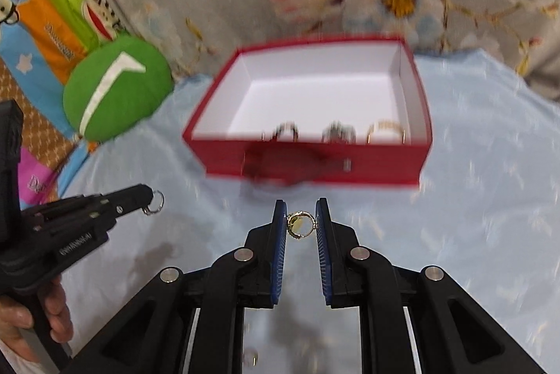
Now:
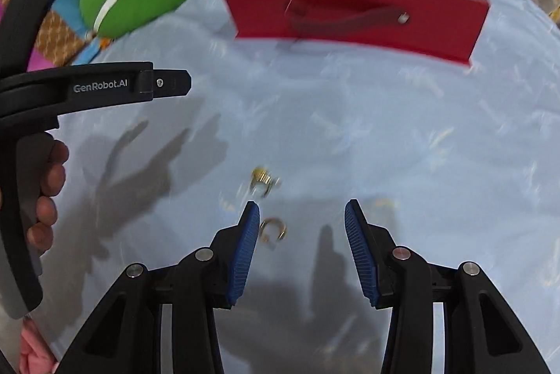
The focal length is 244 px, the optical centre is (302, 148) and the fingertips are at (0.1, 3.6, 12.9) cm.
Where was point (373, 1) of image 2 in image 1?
[318, 153]
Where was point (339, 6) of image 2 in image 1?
[288, 159]
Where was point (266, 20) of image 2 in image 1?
[228, 165]
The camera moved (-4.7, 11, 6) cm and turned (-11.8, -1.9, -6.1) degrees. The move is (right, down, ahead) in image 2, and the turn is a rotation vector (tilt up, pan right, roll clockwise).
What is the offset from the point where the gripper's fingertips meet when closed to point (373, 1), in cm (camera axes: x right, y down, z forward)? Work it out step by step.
Same point in image 1: (318, 153)
Lens distortion: too large to triangulate
Depth by eye ≈ 22.0 cm
Right of the camera ≈ 7.7 cm
Down from the camera ≈ -15.8 cm
Offset = (right, down, depth) − fingertips = (7.7, -15.8, 22.0) − (0.1, 3.6, 12.9) = (7.6, -19.4, 9.1) cm
Between the fingers? no
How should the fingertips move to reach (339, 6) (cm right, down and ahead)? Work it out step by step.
Same point in image 1: (288, 159)
Lens distortion: too large to triangulate
Depth by eye ≈ 24.0 cm
Right of the camera ≈ 4.3 cm
Down from the camera ≈ -16.0 cm
Offset = (right, down, depth) − fingertips = (4.3, -16.0, 24.0) − (0.1, 3.6, 12.9) = (4.2, -19.6, 11.1) cm
Between the fingers? no
